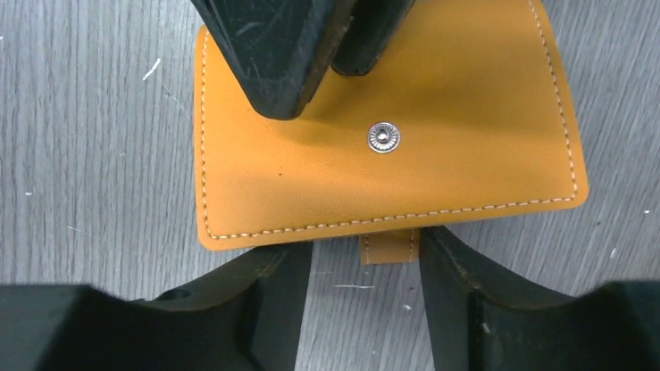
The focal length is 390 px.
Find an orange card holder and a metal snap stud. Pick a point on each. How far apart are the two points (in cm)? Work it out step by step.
Orange card holder: at (465, 84), depth ≈ 10.6 cm
Metal snap stud: at (384, 136), depth ≈ 10.5 cm
Offset in the image plane ≈ 2.7 cm
Depth offset = 10.6 − 10.5 = 0.1 cm
Distance = √(offset in the image plane² + depth offset²) = √(2.7² + 0.1²) = 2.7 cm
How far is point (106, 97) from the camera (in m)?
0.140
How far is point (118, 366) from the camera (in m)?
0.041
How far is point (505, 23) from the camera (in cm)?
10.9
